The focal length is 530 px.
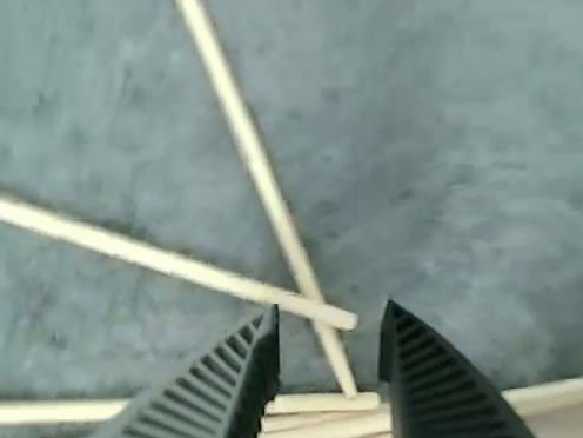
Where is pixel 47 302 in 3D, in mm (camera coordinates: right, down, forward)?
(-70, 24, 156)

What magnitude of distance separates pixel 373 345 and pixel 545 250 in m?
0.067

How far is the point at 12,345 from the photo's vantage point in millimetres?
157

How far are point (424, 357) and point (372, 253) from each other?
0.067 meters

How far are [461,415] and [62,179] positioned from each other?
120 mm

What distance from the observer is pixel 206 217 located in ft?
0.525

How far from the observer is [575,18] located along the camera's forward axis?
0.165 meters

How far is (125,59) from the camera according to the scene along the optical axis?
0.149 m

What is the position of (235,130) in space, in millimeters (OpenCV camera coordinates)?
(-16, -26, 155)

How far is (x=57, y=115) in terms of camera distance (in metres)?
0.149

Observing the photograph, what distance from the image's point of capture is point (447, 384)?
0.319 feet

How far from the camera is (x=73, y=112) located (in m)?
0.150

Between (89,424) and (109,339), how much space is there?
0.027 m

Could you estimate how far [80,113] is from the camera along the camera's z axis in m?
0.150
